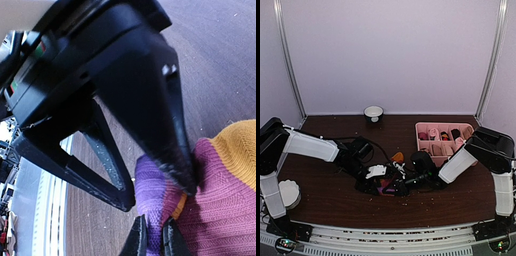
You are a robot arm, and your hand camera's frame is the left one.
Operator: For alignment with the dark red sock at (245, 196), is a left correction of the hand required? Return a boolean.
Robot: false
